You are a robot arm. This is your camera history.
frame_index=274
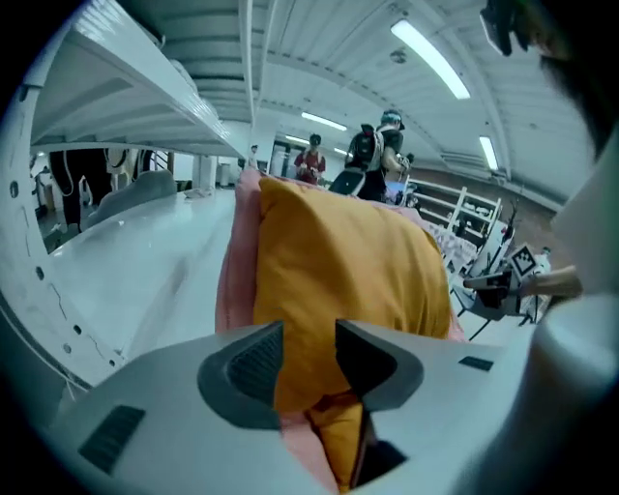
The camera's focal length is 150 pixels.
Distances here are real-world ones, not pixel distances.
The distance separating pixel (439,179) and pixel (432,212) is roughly 3.7 feet.
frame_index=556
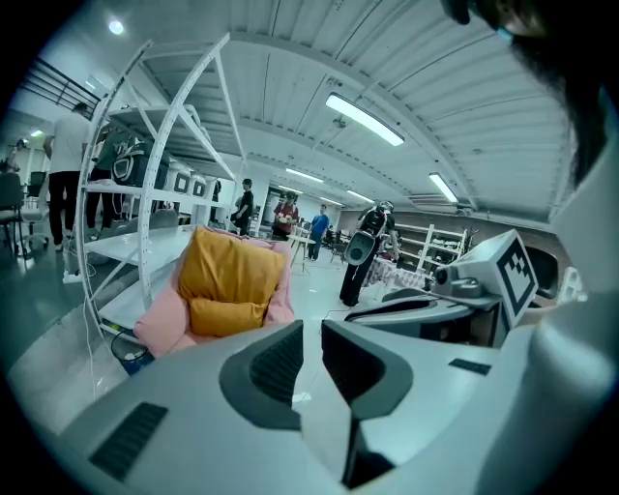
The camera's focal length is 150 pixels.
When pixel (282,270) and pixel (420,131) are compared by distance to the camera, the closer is pixel (282,270).
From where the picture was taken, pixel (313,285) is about 8.5 feet away.
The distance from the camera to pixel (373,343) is 0.2 feet.
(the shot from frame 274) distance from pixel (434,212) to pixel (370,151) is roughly 13.3 feet
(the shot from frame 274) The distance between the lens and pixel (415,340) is 0.2 feet.
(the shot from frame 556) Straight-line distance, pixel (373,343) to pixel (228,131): 6.7 feet.
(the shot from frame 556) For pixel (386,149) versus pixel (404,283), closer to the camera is pixel (404,283).
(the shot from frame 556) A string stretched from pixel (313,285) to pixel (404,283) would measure 5.0 feet.
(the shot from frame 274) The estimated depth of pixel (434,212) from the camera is 11.5 feet.
